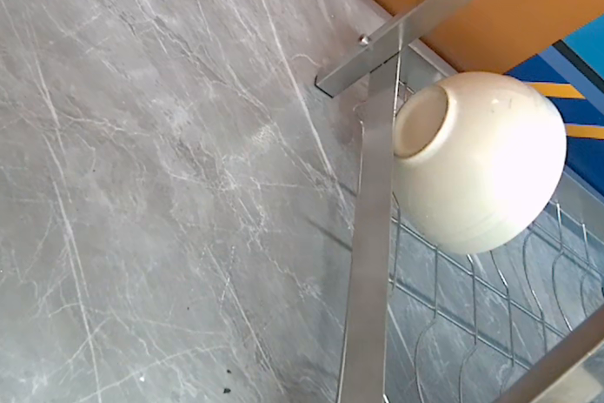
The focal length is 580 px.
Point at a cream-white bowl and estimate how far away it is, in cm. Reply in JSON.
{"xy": [478, 127], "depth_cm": 34.3}
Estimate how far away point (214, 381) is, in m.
0.311
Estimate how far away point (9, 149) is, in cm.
30.0
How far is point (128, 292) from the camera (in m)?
0.305
